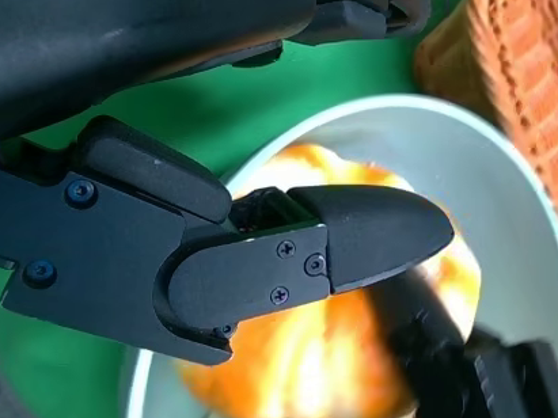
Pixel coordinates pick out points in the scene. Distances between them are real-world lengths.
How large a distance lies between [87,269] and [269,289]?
38 millimetres

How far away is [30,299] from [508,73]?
0.201 metres

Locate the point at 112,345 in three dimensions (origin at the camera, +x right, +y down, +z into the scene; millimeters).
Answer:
(-69, 57, 234)

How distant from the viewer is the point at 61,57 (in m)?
0.068

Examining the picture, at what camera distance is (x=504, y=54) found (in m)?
0.217

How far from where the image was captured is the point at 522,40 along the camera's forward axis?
1.113ft

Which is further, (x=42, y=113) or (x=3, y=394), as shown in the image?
(x=3, y=394)

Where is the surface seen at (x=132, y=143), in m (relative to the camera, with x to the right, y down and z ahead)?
(-0.027, -0.012, 0.102)

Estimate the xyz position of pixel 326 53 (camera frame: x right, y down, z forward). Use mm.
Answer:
(25, -83, 277)

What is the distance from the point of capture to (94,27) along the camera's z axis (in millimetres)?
69

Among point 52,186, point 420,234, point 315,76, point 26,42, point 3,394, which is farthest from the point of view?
point 3,394

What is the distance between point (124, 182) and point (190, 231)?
0.017m

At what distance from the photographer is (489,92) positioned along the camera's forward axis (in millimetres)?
225

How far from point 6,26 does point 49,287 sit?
5.1 cm

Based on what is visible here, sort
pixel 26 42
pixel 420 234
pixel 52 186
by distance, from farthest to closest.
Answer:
pixel 420 234
pixel 52 186
pixel 26 42

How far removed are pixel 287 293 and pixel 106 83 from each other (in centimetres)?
6.3

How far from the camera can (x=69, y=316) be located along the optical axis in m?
0.102

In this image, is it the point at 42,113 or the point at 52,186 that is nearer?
the point at 42,113

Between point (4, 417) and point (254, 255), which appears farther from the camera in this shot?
point (4, 417)

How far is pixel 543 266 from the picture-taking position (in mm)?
246

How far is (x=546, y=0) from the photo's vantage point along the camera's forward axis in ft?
1.114

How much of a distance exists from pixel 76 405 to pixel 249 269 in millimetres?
153

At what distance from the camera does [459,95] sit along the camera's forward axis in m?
0.269
